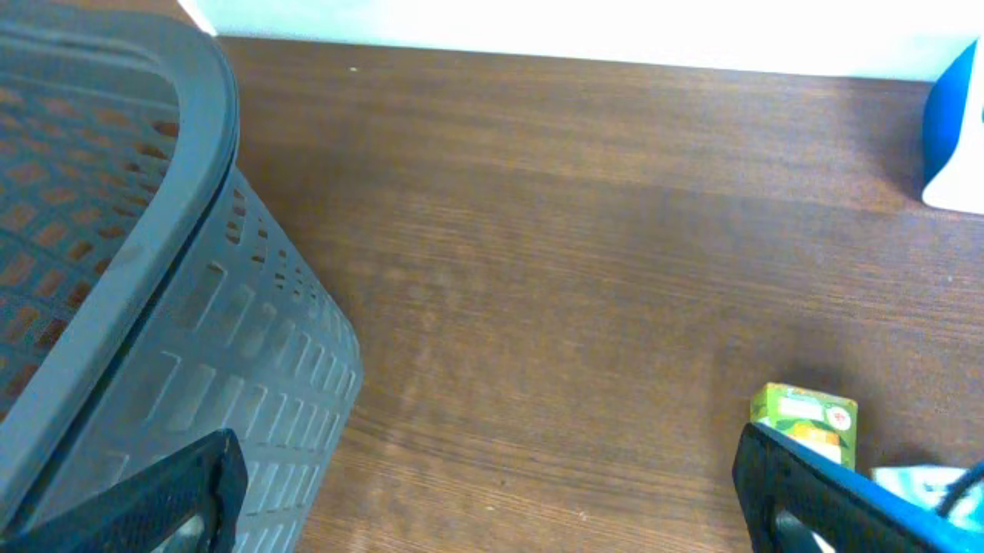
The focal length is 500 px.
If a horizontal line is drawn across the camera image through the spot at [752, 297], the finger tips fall below it.
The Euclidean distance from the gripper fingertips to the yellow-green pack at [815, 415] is 31 centimeters.
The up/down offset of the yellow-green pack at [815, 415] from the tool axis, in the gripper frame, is 15 centimeters down.
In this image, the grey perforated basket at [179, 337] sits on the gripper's left.
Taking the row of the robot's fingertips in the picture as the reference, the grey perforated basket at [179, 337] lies above it.
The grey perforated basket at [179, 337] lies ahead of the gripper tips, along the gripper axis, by 8 centimeters.
